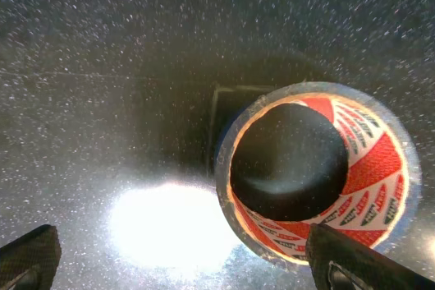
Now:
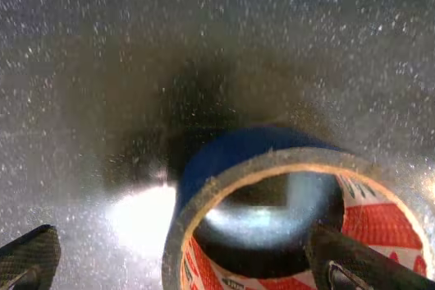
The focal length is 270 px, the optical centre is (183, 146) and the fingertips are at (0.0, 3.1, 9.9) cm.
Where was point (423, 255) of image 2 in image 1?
[402, 172]
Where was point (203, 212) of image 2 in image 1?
[254, 119]
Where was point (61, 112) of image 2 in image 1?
[143, 64]
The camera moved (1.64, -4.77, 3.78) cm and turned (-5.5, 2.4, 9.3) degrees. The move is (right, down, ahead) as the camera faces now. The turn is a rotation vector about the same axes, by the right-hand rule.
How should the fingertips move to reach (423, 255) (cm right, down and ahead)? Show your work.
Same point in image 1: (402, 172)
Lens distortion: small
With the camera's turn undone = (402, 172) rotated by (5.5, -2.4, -9.3) degrees = (383, 112)
Shift in y = 112 − 255 = -143 px
Pixels from centre = 112 − 146 = -34 px
Depth = (focal length × move down − pixels from centre × move ahead) / shift = (270 × (-4.77) − (-34) × 3.78) / (-143) = (-1287.9 − (-128.52)) / (-143) = -1159.38 / (-143) = 8.1 cm
Right of the camera = (x − centre x) × depth / focal length = (423 − 183) × 8.1 / 270 = 7.2 cm
Down from the camera = (y − centre y) × depth / focal length = (255 − 146) × 8.1 / 270 = 3.3 cm
From the fingertips = (right, down, depth) − fingertips = (7.2, 3.3, 8.1) − (0.0, 3.1, 9.9) = (7.2, 0.2, -1.8) cm
Is that point where the fingertips would close? no
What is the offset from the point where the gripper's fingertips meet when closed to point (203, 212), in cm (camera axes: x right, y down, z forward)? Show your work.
Same point in image 1: (254, 119)
Lens distortion: small
With the camera's turn undone = (254, 119) rotated by (5.5, -2.4, -9.3) degrees = (236, 83)
Shift in y = 83 − 212 = -129 px
Pixels from centre = 83 − 146 = -63 px
Depth = (focal length × move down − pixels from centre × move ahead) / shift = (270 × (-4.77) − (-63) × 3.78) / (-129) = (-1287.9 − (-238.14)) / (-129) = -1049.76 / (-129) = 8.1 cm
Right of the camera = (x − centre x) × depth / focal length = (203 − 183) × 8.1 / 270 = 0.6 cm
Down from the camera = (y − centre y) × depth / focal length = (212 − 146) × 8.1 / 270 = 2.0 cm
From the fingertips = (right, down, depth) − fingertips = (0.6, 2.0, 8.1) − (0.0, 3.1, 9.9) = (0.6, -1.1, -1.8) cm
Is that point where the fingertips would close? maybe
